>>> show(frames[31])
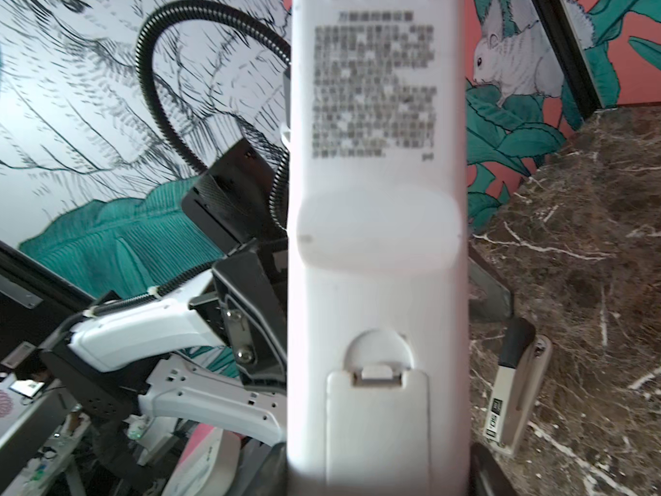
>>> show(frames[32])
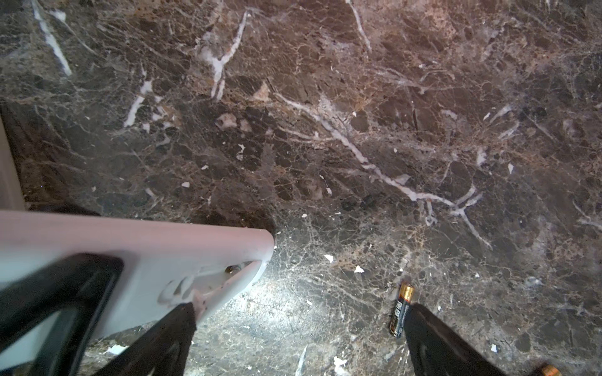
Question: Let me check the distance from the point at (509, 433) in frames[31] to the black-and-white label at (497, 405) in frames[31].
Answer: 3.0 centimeters

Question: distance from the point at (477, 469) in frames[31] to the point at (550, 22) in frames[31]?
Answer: 82.9 centimeters

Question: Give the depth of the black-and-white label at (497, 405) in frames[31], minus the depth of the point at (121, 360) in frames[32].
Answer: 28.5 centimeters

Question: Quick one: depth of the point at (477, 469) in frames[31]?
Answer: 7.1 centimeters

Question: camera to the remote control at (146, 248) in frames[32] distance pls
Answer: 7.9 centimeters

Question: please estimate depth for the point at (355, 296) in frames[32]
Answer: 18.6 centimeters

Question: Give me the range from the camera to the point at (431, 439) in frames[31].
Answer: 7.2 centimeters

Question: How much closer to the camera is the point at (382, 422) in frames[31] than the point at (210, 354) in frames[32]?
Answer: 10.5 centimeters

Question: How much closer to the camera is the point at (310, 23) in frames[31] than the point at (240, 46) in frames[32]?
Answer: 8.5 centimeters

